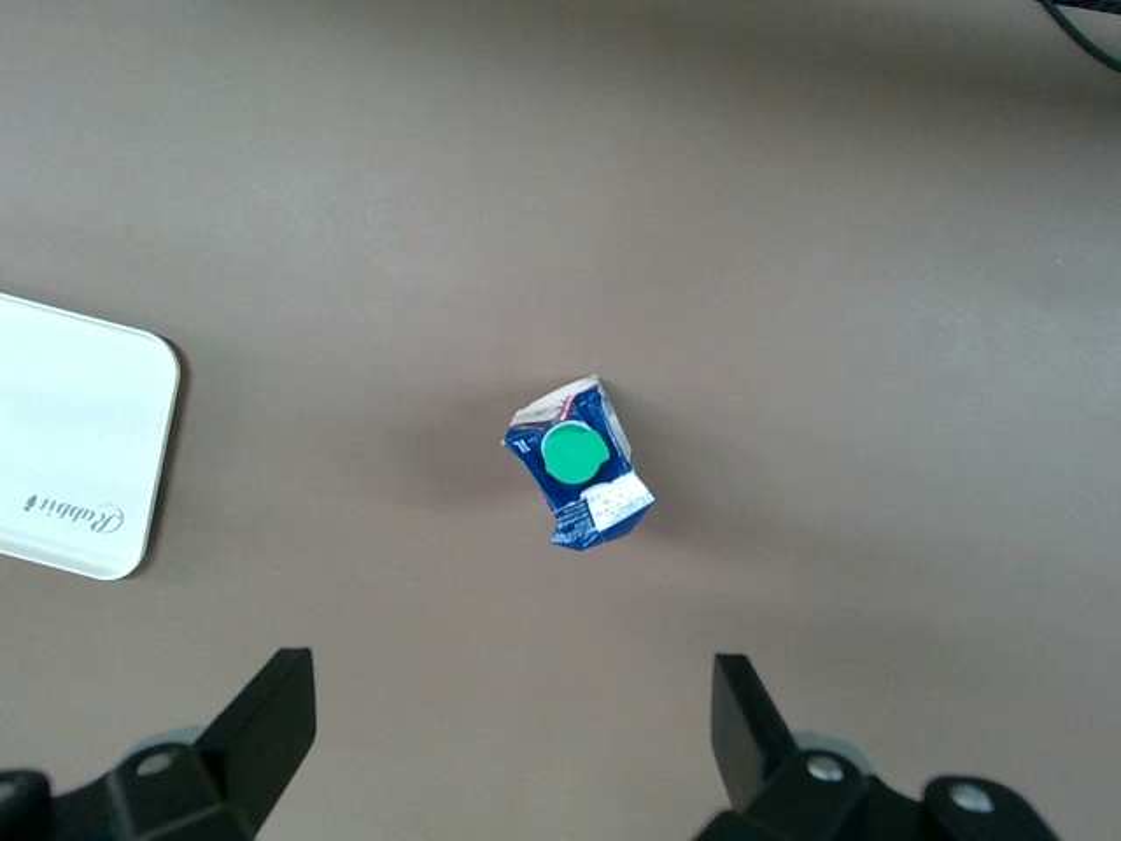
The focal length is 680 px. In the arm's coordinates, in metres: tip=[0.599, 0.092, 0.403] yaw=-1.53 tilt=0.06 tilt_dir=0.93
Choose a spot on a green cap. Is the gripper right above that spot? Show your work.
Green cap: at (573, 451)
Where the gripper would land: (561, 499)
Error right in the picture: about 0.007 m
Error up in the picture: about 0.028 m
Picture right, in the arm's axes = (cos(yaw), sin(yaw)) = (cos(-1.53), sin(-1.53)) = (0.041, -0.999)
Picture up, in the arm's axes = (-sin(yaw), cos(yaw)) = (0.999, 0.041)
Move = error right * picture right + error up * picture up = 0.007 * (0.041, -0.999) + 0.028 * (0.999, 0.041) = (0.028, -0.006) m
Target = tip + move = (0.599, 0.092) + (0.028, -0.006) = (0.627, 0.086) m
Length of the move = sqrt(0.028^2 + (-0.006)^2) = 0.029 m
Lined up (within 0.02 m)? 0.029 >= 0.02, so no
